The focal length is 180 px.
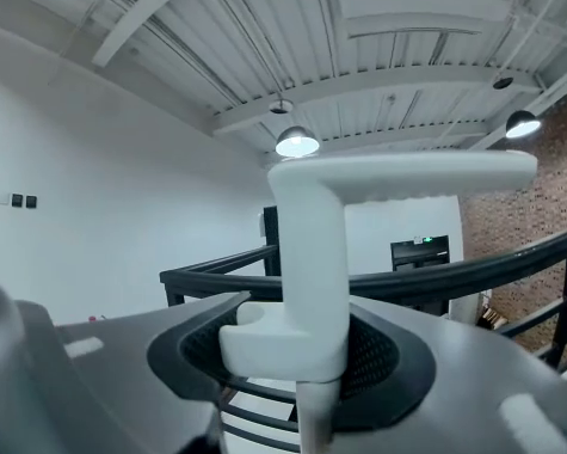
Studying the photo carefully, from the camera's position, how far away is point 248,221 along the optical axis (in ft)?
11.745

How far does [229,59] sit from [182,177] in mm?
1549

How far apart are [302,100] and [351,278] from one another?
2.386 m

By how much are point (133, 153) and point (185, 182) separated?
763 millimetres

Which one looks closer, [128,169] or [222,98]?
[128,169]

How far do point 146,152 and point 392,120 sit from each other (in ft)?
13.436

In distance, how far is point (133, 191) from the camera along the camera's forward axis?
150.8 centimetres

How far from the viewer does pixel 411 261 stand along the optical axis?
477.8cm

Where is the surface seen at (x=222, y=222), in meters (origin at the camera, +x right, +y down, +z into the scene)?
(-0.986, -0.058, 2.843)

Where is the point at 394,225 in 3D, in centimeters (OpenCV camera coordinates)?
(329.9, 0.6, 481.9)

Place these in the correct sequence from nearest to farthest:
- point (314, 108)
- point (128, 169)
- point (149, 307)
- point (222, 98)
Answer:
point (128, 169), point (149, 307), point (222, 98), point (314, 108)

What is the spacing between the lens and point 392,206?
15.751 ft

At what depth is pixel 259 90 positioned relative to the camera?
2067 mm

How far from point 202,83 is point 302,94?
134.2 centimetres

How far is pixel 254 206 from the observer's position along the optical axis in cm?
381.6

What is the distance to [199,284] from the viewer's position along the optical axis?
54.5 centimetres

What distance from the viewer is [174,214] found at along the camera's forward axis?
2.013m

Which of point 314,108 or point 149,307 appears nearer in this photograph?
point 149,307

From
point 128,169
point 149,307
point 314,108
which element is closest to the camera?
point 128,169

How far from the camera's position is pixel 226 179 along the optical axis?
9.633ft

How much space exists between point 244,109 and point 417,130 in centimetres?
363.4

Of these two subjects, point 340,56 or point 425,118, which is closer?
point 340,56

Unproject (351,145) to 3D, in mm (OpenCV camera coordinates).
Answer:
(1512, -1800, 3557)
